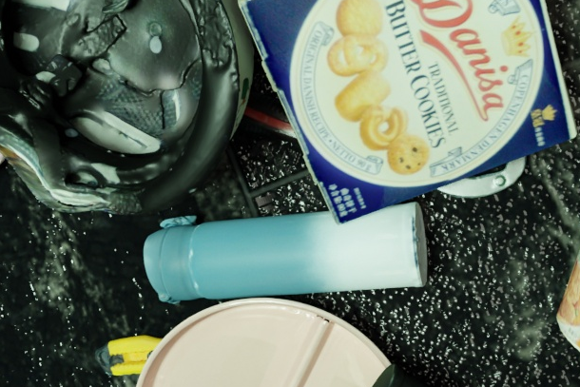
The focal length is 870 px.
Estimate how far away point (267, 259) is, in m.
0.642
